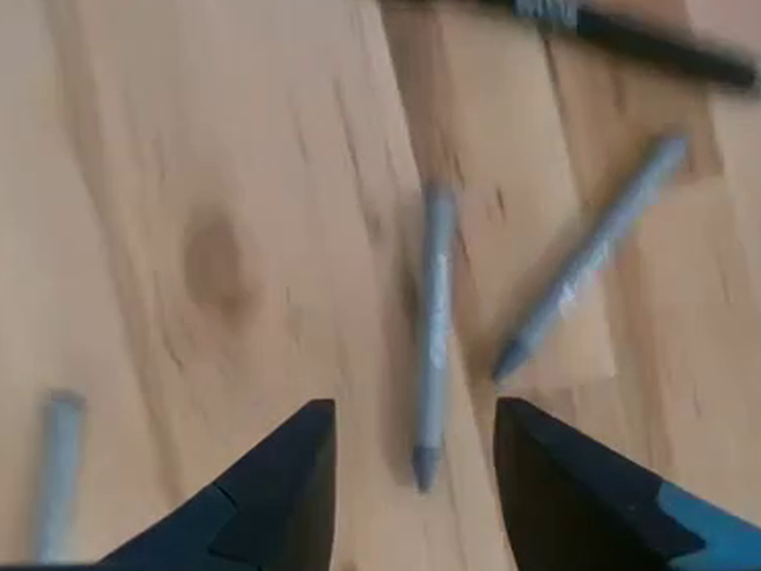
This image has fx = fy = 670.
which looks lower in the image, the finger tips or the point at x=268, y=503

the point at x=268, y=503

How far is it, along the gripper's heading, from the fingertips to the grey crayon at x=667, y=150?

10.0 cm

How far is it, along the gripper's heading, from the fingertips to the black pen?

11.0 cm

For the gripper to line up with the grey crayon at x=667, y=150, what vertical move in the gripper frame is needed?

up 3.3 cm

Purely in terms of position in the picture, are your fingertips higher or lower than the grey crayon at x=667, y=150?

lower

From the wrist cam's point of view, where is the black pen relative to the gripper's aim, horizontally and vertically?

right 6.6 cm; up 6.2 cm

